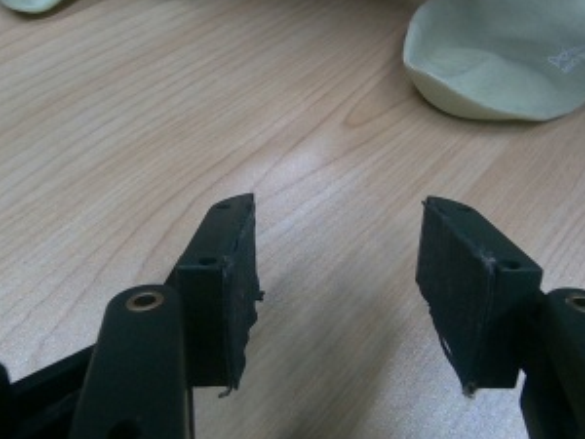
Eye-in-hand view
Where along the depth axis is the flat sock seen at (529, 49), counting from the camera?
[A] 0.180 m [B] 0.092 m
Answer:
A
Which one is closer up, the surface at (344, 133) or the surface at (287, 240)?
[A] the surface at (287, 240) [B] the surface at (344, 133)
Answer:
A
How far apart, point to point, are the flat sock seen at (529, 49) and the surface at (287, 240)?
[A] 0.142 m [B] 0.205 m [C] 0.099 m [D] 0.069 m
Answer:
A
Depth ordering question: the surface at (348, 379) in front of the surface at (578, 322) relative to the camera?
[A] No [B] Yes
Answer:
A
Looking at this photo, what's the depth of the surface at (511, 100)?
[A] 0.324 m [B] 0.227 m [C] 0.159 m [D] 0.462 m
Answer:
C
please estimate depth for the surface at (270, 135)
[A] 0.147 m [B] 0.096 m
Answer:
A
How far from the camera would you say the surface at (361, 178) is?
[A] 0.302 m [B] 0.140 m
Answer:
B
